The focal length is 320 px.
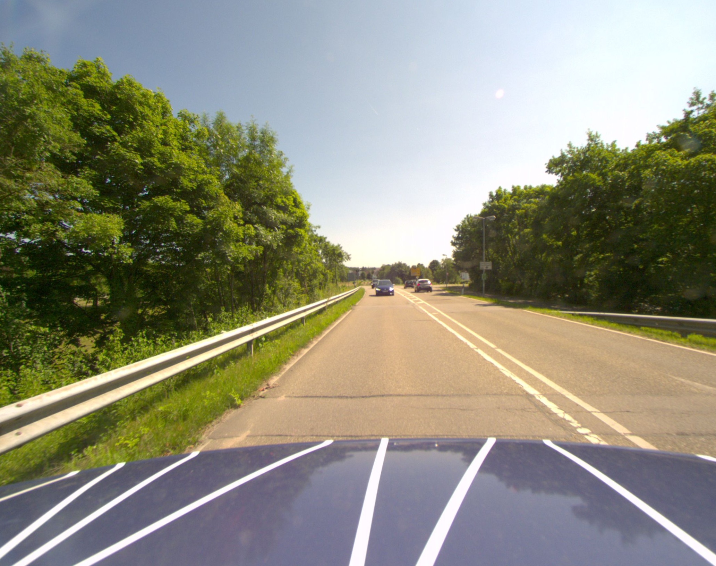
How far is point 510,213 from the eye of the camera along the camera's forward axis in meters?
32.7

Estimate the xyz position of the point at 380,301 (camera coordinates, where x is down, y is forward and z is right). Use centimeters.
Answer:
(137, 2402, 186)

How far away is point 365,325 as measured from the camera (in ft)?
37.5

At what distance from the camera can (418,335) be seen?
8.61 meters

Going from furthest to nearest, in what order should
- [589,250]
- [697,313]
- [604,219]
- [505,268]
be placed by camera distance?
[505,268]
[589,250]
[604,219]
[697,313]

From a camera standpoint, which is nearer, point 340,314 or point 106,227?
point 106,227

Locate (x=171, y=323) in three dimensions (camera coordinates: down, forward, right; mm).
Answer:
(1652, 13661, -7502)

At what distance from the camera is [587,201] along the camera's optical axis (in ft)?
49.8

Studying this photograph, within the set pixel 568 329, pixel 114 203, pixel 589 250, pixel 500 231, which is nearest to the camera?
pixel 568 329

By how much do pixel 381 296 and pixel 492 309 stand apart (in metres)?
16.2

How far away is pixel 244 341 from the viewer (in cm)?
607

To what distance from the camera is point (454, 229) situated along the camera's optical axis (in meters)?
41.4

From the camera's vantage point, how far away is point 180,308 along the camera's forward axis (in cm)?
1402

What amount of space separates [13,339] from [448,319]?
12.0 metres

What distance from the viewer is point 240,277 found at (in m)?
19.0

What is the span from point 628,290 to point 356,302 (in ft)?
51.2

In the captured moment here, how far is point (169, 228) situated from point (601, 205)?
67.0ft

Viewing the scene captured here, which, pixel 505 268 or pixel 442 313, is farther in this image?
pixel 505 268

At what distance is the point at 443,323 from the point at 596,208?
1095cm

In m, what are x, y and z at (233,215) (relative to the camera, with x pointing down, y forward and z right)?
(-2.45, 11.89, -4.44)

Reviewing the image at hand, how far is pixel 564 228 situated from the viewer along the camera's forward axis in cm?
2043

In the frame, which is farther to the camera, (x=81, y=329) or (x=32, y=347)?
(x=81, y=329)

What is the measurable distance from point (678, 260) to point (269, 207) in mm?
19330
